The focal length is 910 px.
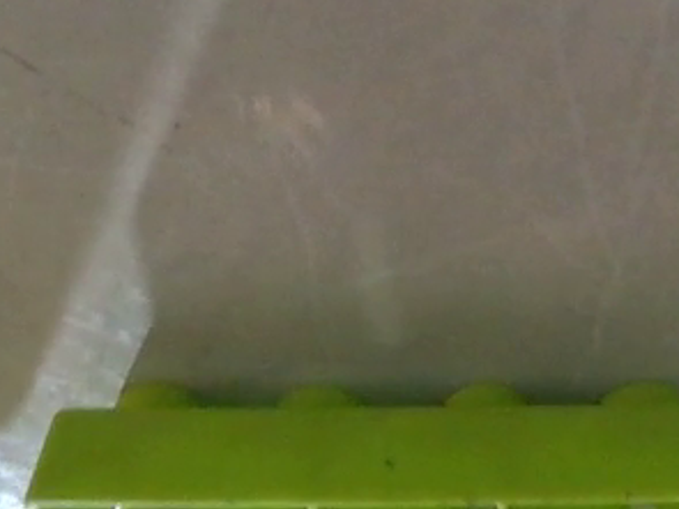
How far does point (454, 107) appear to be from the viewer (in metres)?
0.07

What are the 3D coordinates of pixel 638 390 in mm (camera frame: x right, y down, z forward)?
(29, 13, 86)

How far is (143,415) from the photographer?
0.273 feet

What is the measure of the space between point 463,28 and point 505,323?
0.03m

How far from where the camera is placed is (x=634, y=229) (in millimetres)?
75

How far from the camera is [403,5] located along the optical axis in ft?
0.20

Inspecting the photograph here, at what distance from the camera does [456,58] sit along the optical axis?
0.213 feet

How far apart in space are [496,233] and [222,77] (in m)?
0.03

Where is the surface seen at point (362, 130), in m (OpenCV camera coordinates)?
(0.002, -0.010, 0.069)

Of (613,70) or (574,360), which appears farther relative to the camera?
(574,360)

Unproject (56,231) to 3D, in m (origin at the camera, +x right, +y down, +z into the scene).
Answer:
(-0.023, -0.002, 0.077)

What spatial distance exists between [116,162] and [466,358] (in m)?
0.04

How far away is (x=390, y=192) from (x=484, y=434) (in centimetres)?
2.4

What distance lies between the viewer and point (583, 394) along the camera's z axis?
89mm

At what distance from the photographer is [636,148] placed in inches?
2.74

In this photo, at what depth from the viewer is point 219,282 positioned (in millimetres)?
80

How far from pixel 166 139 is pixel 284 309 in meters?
0.02

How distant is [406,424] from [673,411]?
0.02 meters

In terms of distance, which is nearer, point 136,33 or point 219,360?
point 136,33

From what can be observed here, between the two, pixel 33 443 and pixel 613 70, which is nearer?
pixel 613 70

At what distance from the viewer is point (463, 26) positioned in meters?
0.06
